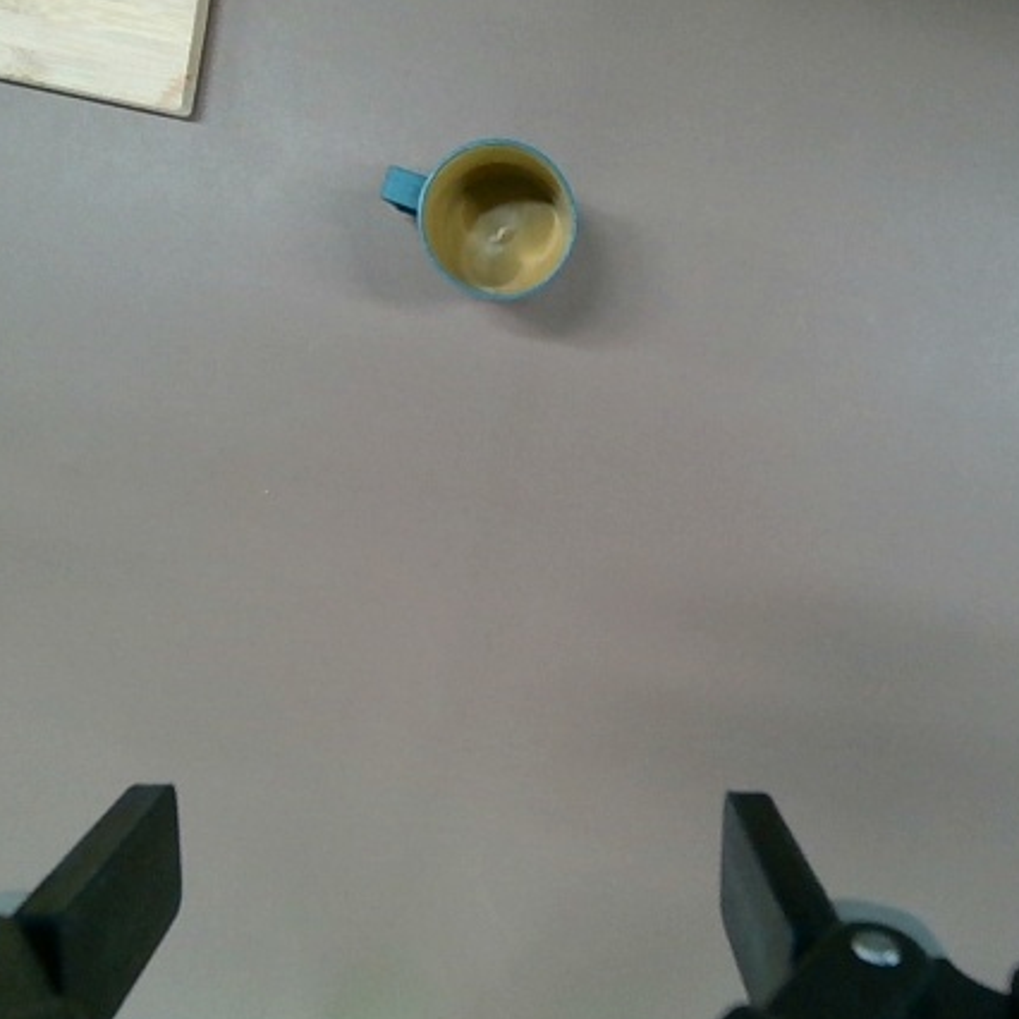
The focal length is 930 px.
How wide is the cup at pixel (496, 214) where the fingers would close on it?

82 millimetres

